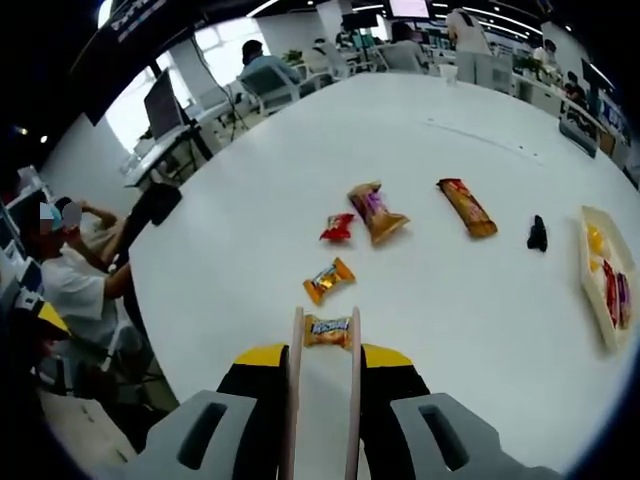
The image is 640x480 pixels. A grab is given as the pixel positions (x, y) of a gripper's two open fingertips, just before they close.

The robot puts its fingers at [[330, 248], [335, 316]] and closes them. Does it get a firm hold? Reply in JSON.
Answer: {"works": false, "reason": "blocked"}

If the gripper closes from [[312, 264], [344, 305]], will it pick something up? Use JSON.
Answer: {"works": true}

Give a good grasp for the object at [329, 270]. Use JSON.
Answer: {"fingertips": [[318, 267], [341, 299]]}

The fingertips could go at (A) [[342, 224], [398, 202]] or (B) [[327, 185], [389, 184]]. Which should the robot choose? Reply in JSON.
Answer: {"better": "A", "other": "slips"}

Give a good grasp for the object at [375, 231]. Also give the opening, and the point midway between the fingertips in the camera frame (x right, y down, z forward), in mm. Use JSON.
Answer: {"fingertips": [[351, 218], [388, 205]], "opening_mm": 43, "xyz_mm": [50, -38, 218]}

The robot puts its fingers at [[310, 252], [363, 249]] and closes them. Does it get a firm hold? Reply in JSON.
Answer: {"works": false, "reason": "slips"}

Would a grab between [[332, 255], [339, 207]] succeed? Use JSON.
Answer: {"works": true}

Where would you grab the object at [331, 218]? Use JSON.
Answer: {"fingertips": [[333, 249], [343, 211]]}

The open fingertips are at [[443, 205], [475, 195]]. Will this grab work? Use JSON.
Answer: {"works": true}

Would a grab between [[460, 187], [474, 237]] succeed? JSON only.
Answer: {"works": false, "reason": "finger_hits_object"}

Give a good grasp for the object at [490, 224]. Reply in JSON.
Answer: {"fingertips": [[448, 211], [480, 203]]}

